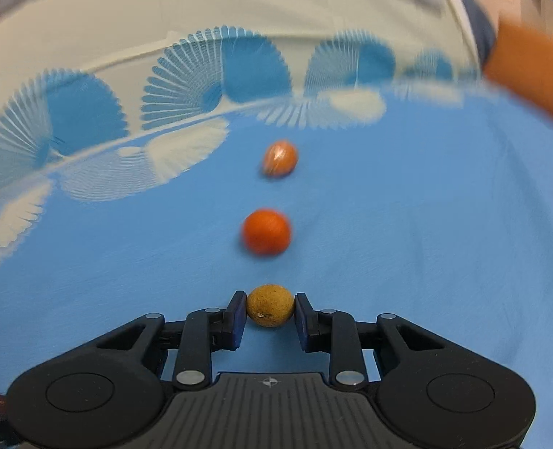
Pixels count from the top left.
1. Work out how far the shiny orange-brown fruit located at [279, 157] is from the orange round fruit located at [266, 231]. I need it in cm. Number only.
10.5
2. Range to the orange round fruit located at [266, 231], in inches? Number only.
8.2
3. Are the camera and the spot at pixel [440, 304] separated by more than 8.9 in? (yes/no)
no
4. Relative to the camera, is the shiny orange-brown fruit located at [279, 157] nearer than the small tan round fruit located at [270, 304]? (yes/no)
no
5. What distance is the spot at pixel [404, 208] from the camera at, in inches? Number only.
10.0
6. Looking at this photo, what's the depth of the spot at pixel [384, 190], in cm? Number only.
27.6
